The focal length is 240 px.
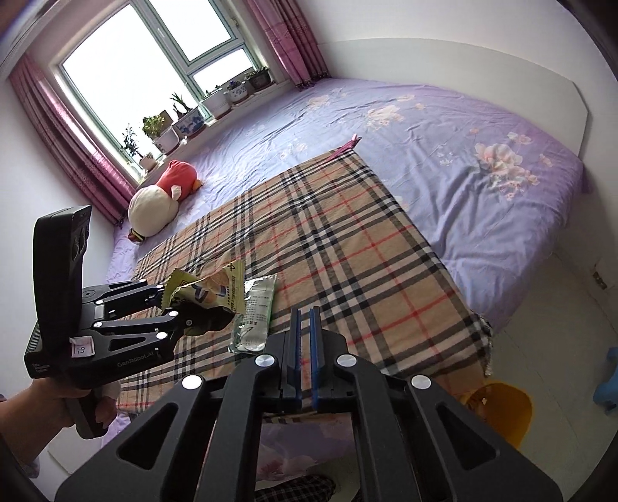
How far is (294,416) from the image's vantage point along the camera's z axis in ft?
0.55

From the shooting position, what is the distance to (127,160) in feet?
4.60

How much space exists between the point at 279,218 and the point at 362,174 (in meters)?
0.13

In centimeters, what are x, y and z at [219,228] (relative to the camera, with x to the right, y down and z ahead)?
(-15.7, -4.5, 39.8)

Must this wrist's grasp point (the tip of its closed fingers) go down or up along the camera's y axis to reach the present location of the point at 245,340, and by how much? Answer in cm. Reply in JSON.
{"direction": "down", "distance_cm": 5.0}

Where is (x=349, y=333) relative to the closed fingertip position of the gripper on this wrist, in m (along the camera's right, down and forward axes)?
(0.033, 0.029, 0.060)

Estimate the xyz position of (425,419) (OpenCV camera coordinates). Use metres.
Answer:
(0.034, 0.048, 0.051)

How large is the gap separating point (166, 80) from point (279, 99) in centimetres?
94.9

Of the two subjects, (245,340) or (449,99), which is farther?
(449,99)

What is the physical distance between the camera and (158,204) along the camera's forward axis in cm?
104.3

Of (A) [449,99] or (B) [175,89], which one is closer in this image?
(A) [449,99]

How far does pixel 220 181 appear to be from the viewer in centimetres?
114.2

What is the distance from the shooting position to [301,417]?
6.65 inches

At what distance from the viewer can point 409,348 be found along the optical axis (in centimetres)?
15.9

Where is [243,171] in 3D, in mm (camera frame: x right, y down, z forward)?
(-317, -405, 1090)

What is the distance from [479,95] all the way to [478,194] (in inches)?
24.73

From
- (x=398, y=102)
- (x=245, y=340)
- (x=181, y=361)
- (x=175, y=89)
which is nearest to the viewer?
(x=245, y=340)

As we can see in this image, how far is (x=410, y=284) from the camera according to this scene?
0.633 feet

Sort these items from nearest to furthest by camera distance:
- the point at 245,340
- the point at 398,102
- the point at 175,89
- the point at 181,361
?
the point at 245,340 → the point at 181,361 → the point at 398,102 → the point at 175,89

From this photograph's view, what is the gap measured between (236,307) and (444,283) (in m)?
0.17

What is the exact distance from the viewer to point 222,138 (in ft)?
5.01

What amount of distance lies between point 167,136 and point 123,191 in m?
0.54

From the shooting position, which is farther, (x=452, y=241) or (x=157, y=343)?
(x=452, y=241)

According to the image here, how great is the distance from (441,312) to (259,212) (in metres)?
0.30

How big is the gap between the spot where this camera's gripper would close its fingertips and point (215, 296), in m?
0.07

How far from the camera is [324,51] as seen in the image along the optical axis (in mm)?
1317

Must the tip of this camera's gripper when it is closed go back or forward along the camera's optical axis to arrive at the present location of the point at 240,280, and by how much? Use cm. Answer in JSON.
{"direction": "forward", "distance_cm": 5.8}
